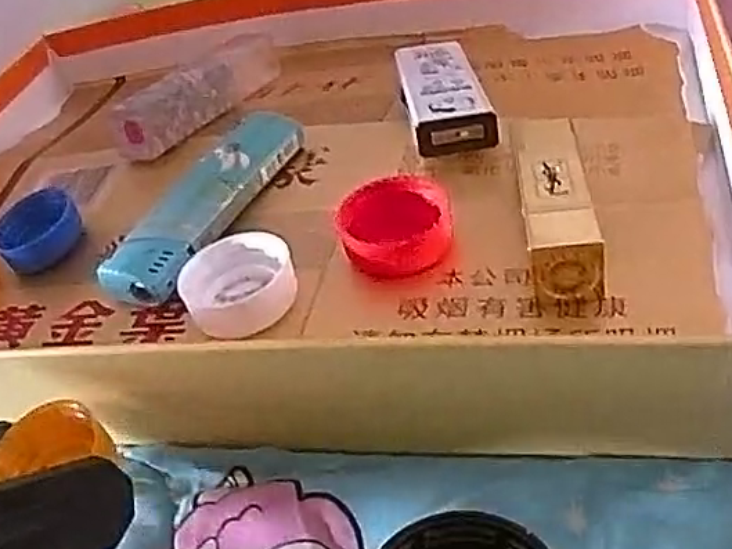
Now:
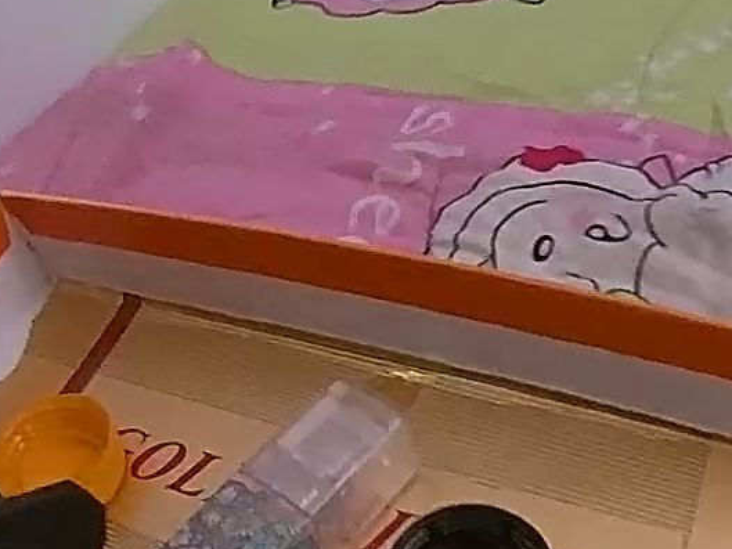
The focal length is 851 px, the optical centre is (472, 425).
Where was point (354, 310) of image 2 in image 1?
[242, 29]
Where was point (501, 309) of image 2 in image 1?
out of view
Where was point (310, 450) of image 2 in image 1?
[226, 49]
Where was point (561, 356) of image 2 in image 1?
[341, 14]
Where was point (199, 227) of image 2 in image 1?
[161, 11]
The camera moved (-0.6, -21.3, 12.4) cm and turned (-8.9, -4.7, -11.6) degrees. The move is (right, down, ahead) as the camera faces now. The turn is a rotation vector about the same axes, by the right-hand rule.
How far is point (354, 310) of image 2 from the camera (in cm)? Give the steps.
Match in image 1: (242, 29)
Lens distortion: too large to triangulate
Estimated depth ≈ 18.4 cm
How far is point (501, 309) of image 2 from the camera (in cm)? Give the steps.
Match in image 1: out of view, so can't triangulate
Estimated depth ≈ 16.9 cm
